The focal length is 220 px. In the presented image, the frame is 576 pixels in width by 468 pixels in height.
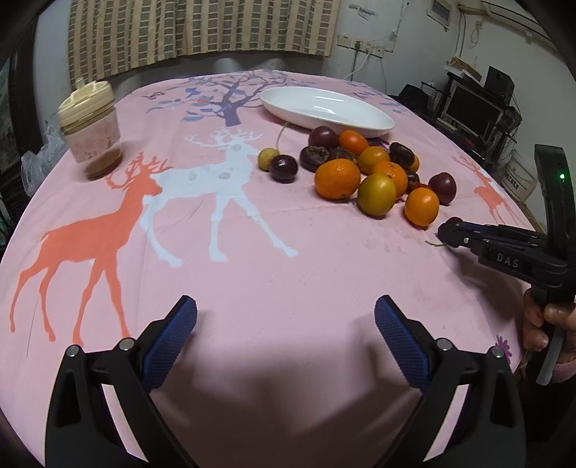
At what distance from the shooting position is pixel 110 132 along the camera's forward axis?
187mm

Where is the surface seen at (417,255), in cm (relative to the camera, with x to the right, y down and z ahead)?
(11.8, 1.6, 17.2)

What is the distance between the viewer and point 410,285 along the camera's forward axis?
0.497 ft

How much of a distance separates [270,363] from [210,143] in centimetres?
26.5

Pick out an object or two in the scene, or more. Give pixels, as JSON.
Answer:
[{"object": "jar", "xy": [89, 130]}]

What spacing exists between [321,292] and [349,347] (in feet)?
0.137

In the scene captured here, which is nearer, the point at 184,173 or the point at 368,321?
the point at 368,321

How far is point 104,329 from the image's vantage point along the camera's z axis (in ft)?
0.338

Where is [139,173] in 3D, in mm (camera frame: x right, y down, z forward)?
(-169, -74, 209)

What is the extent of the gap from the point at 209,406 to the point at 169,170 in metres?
0.228

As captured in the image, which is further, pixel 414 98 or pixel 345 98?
pixel 414 98

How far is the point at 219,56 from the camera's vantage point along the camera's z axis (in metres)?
0.823

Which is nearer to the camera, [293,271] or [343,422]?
[343,422]

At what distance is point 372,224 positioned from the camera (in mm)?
192

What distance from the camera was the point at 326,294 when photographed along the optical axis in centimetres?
14.3

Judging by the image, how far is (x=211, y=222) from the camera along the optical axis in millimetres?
175

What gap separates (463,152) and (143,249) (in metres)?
0.646

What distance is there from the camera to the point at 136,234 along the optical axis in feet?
0.516
